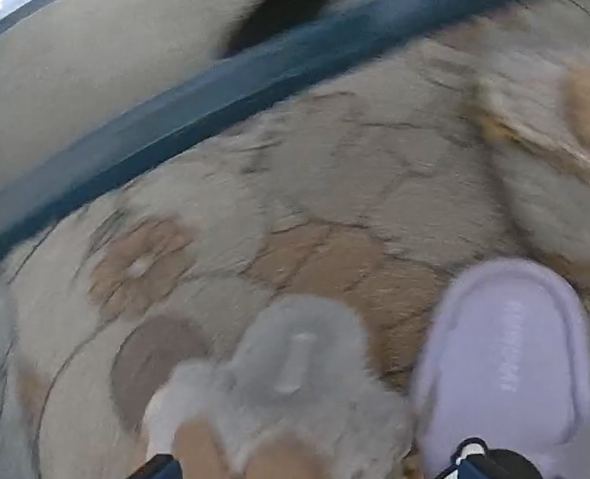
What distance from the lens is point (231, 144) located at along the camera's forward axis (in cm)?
45.3

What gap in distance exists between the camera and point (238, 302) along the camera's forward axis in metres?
0.36

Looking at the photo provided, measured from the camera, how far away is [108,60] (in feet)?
2.15

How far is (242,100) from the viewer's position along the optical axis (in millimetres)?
461

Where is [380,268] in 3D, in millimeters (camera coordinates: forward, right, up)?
(353, 52, -17)

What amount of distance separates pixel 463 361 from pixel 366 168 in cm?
17.1

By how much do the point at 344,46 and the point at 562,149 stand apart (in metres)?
0.23

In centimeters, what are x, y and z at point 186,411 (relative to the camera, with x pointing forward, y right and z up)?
(21.0, -4.1, -6.4)

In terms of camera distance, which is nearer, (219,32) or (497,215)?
(497,215)

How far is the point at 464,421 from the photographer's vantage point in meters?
0.25

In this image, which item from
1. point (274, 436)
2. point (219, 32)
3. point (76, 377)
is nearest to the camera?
point (274, 436)

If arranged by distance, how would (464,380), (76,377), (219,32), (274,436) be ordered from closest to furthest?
1. (274,436)
2. (464,380)
3. (76,377)
4. (219,32)

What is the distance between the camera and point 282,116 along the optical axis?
457 mm

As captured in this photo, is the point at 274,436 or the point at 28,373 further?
the point at 28,373

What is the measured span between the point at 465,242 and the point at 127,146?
0.919ft

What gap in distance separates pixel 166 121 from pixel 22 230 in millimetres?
150

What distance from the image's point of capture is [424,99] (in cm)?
43.0

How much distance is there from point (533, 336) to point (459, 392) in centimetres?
4.9

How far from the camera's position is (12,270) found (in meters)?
0.44

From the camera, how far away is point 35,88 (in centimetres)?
67.5

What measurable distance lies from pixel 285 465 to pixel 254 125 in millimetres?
325

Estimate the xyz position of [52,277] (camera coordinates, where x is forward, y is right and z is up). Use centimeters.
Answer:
(42.4, -18.7, -2.5)

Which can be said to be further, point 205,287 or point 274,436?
point 205,287
